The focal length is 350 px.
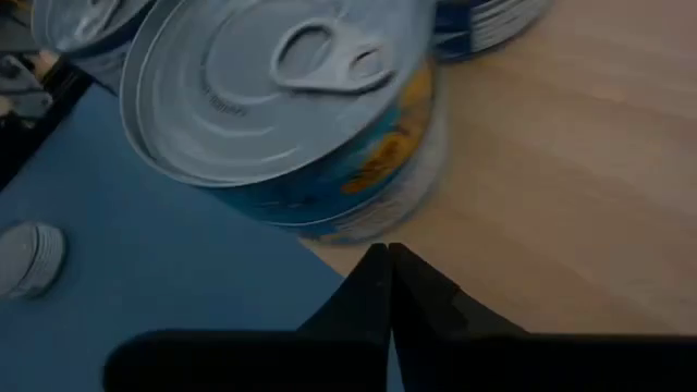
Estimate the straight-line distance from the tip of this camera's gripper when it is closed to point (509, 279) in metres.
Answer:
0.044

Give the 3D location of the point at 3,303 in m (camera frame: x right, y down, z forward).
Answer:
(-0.391, 0.118, 0.395)

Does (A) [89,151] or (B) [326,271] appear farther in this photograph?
(A) [89,151]

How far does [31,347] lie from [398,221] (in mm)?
439

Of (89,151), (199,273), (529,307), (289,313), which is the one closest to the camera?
(529,307)

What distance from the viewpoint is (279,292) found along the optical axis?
299mm

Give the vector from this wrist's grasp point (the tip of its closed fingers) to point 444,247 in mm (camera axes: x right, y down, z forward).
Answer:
(23, -1, 19)

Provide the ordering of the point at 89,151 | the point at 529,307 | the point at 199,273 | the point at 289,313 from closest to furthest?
the point at 529,307 < the point at 289,313 < the point at 199,273 < the point at 89,151

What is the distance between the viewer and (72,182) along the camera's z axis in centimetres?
42.7

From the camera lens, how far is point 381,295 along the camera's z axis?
73 millimetres

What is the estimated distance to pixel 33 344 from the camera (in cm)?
36.1

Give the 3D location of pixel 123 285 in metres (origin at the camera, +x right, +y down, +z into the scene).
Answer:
(-0.228, 0.088, 0.351)

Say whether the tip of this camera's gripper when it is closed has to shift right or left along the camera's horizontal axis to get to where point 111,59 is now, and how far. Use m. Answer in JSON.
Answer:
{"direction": "left", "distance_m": 0.109}

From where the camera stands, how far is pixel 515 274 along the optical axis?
11.7cm

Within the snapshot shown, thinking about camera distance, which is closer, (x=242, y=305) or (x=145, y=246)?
(x=242, y=305)

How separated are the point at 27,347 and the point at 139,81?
403 millimetres

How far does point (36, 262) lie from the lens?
37.2 centimetres

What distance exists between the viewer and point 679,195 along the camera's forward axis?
10.9 cm

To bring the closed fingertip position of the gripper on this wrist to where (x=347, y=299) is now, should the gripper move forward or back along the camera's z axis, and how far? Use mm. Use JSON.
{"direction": "back", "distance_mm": 39}

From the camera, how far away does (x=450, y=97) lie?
0.148m

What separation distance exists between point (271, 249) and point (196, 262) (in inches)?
3.14

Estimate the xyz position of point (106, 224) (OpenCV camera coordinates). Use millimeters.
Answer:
(-270, 29, 386)

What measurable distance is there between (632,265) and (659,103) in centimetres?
5.7

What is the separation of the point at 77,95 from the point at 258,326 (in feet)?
1.425

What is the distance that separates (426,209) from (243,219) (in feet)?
0.776

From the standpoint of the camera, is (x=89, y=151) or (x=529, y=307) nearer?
(x=529, y=307)

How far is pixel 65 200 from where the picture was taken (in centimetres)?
42.0
